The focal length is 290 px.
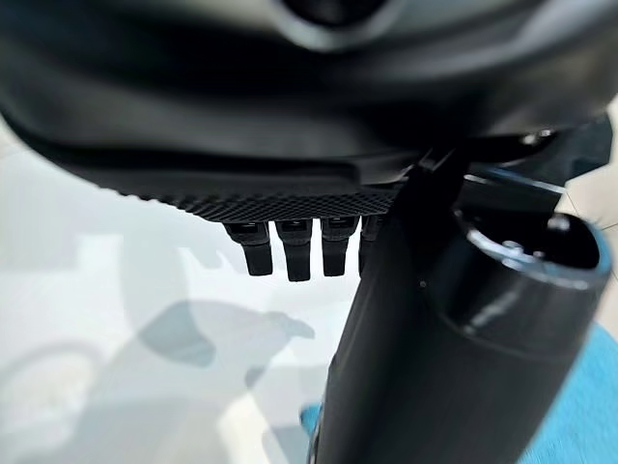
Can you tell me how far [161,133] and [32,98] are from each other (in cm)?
1.9

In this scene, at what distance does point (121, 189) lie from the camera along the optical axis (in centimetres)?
6.9

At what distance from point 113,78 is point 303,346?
0.843ft

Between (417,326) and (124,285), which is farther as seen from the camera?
(124,285)

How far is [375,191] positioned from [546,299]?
48 millimetres

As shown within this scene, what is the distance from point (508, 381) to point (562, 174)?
40mm

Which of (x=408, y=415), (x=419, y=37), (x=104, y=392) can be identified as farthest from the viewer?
(x=104, y=392)

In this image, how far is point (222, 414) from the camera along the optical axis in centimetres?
22.6

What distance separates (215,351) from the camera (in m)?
0.23

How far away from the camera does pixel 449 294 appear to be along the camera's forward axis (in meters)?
0.05

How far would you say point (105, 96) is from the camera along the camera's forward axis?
0.05m

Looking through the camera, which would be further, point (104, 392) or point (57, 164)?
point (104, 392)

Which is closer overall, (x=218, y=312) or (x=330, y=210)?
(x=330, y=210)

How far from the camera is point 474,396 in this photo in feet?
0.18

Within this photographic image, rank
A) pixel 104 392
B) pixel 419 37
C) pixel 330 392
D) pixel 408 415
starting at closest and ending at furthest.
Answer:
pixel 419 37 < pixel 408 415 < pixel 330 392 < pixel 104 392

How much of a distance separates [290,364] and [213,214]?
0.20m

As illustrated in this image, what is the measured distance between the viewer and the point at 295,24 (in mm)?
40

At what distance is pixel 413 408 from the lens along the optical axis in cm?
6.1

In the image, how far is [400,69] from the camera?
0.145ft

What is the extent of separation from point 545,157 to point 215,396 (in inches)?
9.90

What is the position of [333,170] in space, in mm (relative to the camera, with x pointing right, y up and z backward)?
(2, 16, -63)

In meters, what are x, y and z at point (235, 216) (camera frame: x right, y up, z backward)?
(-0.030, 0.009, -0.100)

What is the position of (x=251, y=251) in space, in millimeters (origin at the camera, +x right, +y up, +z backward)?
(-37, -4, -152)
